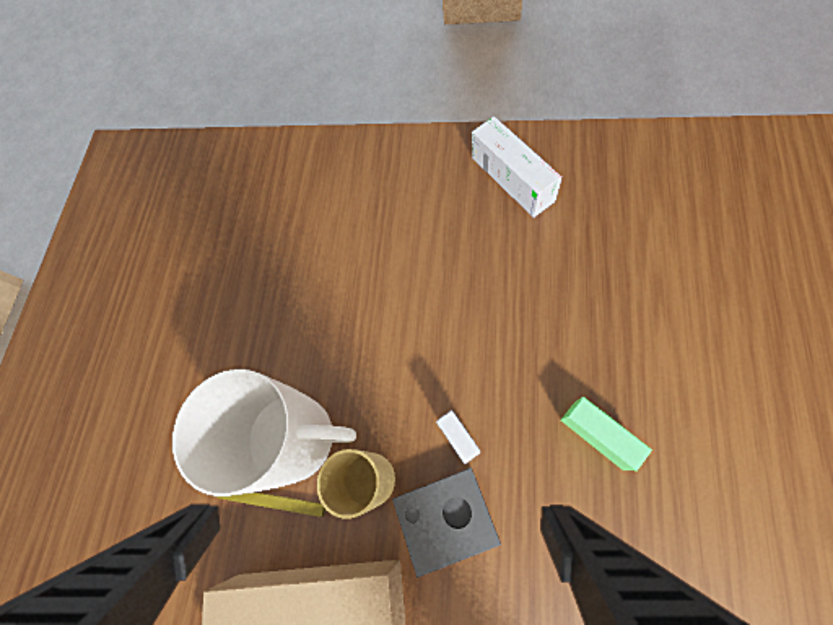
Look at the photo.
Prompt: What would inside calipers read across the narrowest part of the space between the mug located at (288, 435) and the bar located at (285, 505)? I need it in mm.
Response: 11 mm

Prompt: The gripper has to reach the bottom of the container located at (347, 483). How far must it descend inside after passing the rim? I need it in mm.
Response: 64 mm

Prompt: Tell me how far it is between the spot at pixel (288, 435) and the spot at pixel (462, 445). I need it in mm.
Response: 131 mm

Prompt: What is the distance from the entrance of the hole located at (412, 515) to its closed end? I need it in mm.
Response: 4 mm

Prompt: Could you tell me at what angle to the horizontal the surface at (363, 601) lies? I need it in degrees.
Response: 0 degrees

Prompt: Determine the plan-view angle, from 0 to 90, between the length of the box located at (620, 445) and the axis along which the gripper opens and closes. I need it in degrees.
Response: 42 degrees

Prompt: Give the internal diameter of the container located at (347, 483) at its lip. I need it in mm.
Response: 44 mm

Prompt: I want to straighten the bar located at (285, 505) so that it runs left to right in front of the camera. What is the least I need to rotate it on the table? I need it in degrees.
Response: 8 degrees

